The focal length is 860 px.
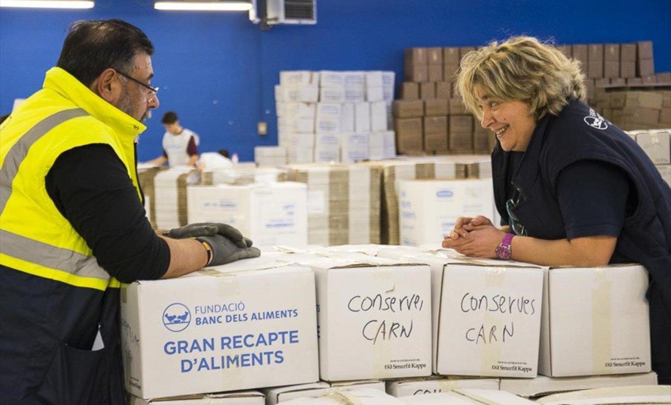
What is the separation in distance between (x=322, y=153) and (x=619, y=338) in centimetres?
999

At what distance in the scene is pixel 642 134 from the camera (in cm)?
575

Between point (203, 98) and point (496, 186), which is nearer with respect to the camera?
point (496, 186)

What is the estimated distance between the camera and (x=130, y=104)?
256cm

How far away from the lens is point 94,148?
2.29 meters

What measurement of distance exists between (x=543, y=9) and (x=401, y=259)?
42.3ft

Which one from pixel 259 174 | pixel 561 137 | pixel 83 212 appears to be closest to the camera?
pixel 83 212

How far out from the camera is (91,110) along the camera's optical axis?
8.06 ft

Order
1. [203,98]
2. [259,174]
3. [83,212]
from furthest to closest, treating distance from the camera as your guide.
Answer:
[203,98] > [259,174] > [83,212]

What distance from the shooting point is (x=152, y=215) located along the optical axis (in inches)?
241

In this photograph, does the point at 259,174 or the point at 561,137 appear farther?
the point at 259,174

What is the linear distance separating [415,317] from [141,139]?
11007mm

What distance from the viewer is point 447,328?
8.32ft

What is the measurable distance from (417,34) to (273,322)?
12.2 m

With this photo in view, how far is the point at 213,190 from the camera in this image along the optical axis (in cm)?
579

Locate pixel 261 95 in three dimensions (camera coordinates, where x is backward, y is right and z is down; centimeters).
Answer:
(-1359, -117, -170)

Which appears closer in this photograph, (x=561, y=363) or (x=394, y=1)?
(x=561, y=363)

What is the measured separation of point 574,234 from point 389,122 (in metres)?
10.7

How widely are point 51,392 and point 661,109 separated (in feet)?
27.8

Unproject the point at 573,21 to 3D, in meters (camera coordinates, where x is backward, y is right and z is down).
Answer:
(-14.80, 4.12, -3.13)

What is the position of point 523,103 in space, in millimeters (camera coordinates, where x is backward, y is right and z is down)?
(-2773, 607, -320)

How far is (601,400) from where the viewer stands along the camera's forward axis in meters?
2.28

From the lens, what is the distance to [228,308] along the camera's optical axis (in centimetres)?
240
